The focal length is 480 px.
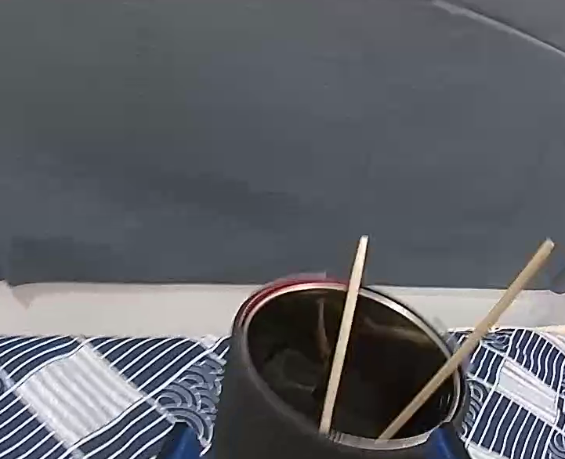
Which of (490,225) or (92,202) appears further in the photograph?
(490,225)

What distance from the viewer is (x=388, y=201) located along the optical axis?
0.464 meters

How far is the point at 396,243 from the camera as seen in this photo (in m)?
0.496

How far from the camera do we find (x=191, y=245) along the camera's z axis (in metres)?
0.436

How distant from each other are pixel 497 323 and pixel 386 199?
27.2 cm

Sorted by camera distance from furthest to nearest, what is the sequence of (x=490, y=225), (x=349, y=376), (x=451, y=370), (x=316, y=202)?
(x=490, y=225), (x=316, y=202), (x=349, y=376), (x=451, y=370)

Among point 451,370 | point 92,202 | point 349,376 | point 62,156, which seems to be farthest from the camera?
point 92,202

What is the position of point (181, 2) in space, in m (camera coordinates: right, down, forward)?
(-0.075, -0.169, 0.323)

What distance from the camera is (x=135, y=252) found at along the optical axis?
42.5 centimetres

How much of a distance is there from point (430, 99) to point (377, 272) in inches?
7.70

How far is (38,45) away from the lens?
1.015 ft

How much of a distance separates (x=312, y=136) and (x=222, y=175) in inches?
3.25

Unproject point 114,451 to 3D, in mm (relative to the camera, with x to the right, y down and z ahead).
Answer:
(-118, 147, 291)

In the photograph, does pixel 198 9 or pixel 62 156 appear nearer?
pixel 198 9

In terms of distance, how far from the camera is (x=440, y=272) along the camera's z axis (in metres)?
0.537

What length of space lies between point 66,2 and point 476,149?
38.9 cm

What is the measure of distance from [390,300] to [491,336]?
0.323 metres

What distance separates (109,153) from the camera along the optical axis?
1.216 ft

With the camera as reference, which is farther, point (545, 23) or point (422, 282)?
point (422, 282)

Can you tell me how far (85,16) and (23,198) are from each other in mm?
158

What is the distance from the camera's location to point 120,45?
32.8cm

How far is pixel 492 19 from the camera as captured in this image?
1.250ft

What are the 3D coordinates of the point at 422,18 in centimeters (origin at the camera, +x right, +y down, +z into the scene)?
(11.4, -18.3, 37.1)
